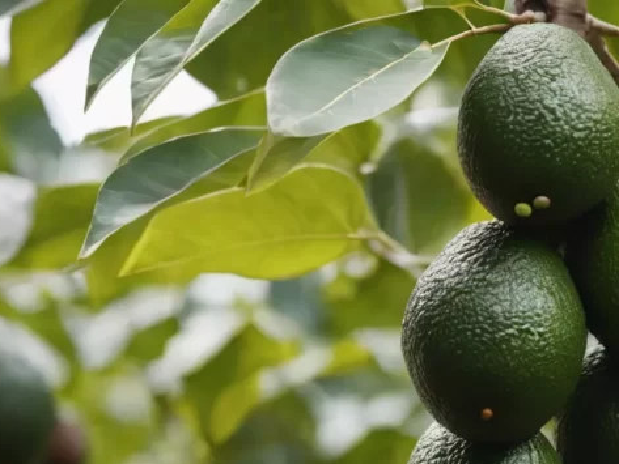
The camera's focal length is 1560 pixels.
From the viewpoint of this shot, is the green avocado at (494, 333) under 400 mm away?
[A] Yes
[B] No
B

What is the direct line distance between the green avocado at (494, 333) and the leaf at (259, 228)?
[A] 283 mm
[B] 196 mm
B

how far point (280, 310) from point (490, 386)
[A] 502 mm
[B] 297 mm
A

